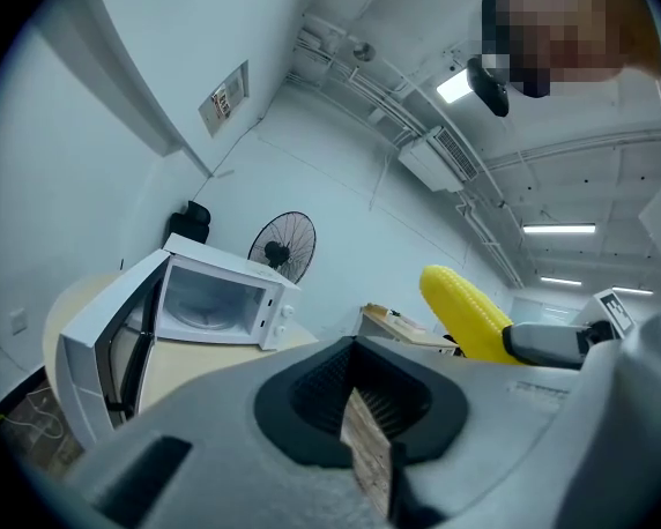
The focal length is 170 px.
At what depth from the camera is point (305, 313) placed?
215.0cm

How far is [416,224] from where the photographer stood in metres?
2.543

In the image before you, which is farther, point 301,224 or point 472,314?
point 301,224

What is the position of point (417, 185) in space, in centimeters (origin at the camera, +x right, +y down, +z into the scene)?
(139.6, -128.1, 243.5)

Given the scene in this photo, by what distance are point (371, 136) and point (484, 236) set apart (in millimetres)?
2953

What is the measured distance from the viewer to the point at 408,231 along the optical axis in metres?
2.506

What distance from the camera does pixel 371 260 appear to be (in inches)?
92.75

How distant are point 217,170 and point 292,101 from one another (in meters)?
1.253

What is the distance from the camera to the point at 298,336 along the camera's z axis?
32.49 inches

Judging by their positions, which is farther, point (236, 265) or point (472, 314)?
point (236, 265)

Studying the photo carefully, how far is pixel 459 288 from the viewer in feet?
0.400

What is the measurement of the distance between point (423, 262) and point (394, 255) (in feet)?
2.215

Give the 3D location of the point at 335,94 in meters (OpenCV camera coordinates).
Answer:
(0.010, -2.204, 1.680)

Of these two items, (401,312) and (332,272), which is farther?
(401,312)

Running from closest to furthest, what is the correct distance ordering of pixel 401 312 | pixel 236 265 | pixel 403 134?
pixel 236 265 → pixel 403 134 → pixel 401 312

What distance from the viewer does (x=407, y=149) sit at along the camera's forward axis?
192.2 centimetres

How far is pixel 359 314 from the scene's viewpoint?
2.435m

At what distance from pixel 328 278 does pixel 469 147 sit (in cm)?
234.6

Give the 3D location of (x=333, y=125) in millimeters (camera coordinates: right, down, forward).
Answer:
(0, -1780, 1852)

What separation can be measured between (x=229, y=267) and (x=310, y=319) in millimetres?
1840

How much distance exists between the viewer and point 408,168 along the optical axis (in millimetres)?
2172

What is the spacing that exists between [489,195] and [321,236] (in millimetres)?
3226

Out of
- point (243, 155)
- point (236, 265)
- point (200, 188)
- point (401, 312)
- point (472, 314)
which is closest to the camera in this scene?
point (472, 314)
